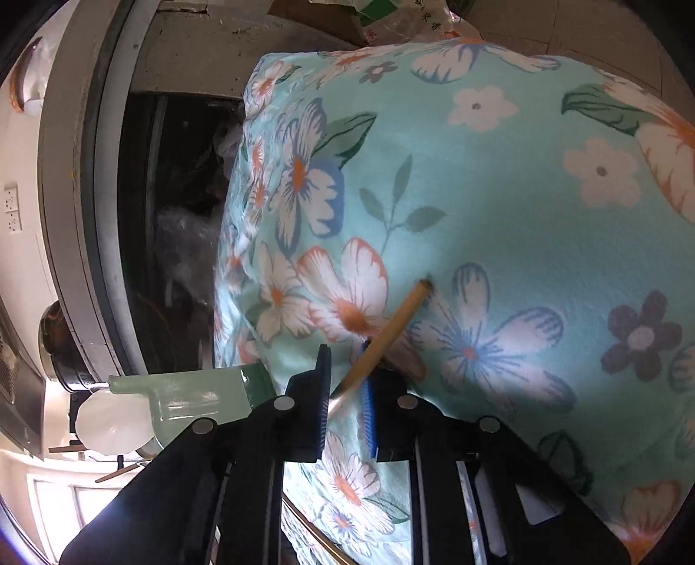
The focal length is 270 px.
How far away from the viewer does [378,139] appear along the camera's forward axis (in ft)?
0.229

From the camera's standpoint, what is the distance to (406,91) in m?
0.064

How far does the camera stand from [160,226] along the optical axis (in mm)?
469

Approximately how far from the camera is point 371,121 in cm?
7.3

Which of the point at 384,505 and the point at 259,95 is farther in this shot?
the point at 259,95

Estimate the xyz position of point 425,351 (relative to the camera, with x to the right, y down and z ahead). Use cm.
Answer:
(2.2, 1.7, 6.9)

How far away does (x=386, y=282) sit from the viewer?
2.82 inches

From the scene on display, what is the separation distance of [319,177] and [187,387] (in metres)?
0.184

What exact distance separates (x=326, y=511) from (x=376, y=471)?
0.381ft

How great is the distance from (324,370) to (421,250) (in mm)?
60

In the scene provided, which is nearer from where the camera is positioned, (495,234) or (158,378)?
(495,234)

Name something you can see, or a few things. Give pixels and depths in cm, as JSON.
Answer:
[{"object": "chopstick", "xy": [393, 328], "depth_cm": 7.1}]

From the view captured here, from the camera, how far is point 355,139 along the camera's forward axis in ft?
0.254

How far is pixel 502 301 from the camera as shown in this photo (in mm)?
44

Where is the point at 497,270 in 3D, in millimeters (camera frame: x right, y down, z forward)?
(29, -3, 45)

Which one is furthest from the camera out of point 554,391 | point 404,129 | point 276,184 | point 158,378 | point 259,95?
point 259,95

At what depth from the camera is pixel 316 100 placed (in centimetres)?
10.3

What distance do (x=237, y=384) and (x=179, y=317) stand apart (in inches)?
31.88
